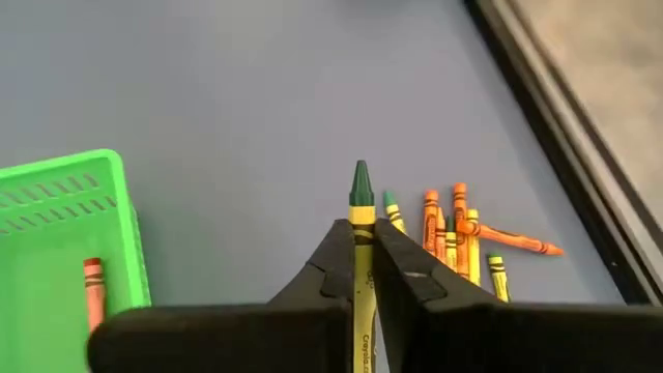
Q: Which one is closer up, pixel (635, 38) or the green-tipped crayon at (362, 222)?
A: green-tipped crayon at (362, 222)
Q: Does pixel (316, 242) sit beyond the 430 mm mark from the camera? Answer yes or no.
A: no
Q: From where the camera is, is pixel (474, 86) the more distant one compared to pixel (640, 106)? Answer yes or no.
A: no
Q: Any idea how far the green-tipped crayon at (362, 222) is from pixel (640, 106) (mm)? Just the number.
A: 2151
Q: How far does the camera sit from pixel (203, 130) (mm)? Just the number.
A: 246
